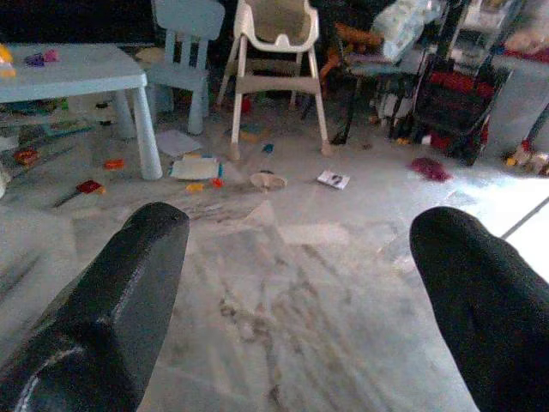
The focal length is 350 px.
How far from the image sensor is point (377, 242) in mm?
1355

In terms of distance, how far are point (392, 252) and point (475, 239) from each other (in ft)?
4.279

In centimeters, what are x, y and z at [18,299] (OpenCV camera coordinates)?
(-72.6, 25.8, 97.4)

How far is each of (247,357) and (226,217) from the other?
584 mm

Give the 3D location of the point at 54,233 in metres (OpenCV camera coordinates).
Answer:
(-0.765, 0.093, 1.190)

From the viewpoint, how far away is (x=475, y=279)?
0.242ft

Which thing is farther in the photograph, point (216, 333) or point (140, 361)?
point (216, 333)

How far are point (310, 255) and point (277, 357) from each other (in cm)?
41.2

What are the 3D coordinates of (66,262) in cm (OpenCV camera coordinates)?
(-66.8, 17.5, 109.8)

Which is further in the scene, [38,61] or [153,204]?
[38,61]

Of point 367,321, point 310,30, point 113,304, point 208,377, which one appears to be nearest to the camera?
point 113,304

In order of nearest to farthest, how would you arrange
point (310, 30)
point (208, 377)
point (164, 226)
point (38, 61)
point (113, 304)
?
point (113, 304)
point (164, 226)
point (208, 377)
point (38, 61)
point (310, 30)

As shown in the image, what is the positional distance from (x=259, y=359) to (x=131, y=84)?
1.043 metres

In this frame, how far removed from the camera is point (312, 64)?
1.798 m

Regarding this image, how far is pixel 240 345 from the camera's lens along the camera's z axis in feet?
3.088

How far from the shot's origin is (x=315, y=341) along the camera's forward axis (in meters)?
0.978

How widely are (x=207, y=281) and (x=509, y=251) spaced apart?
1083 mm

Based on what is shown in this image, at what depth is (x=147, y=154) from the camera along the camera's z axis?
1432mm

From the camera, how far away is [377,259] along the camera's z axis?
127.2 centimetres

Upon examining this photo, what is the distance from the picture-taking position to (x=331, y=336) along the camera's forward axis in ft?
3.269

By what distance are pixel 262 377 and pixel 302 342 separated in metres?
0.148

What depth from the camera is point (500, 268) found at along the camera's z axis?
69mm

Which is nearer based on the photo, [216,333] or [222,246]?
[216,333]
